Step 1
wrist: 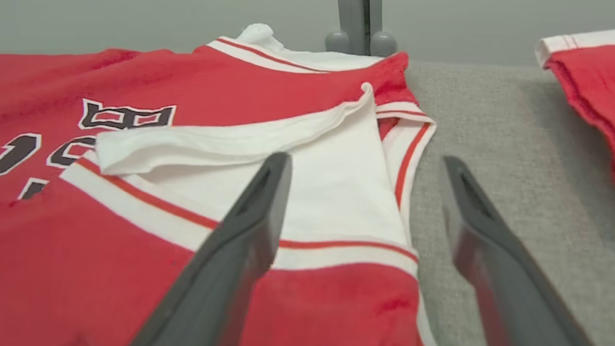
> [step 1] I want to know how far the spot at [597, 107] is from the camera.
Somewhere near 148 mm.
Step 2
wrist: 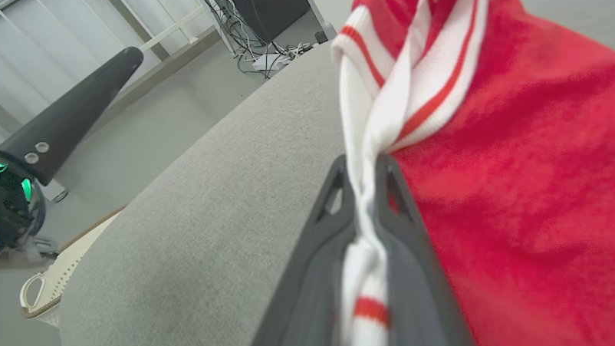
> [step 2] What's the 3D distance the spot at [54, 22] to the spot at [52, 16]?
roughly 28 mm
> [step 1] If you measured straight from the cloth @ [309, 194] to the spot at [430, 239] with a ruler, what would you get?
About 55 mm apart.
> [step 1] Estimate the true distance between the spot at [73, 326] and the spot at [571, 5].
About 582 mm, straight-line.
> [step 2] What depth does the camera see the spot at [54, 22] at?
The camera is 2166 mm from the spot at [54, 22].
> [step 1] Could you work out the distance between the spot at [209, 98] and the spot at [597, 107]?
213 mm or so.
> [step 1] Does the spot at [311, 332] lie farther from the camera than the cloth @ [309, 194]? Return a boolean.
false
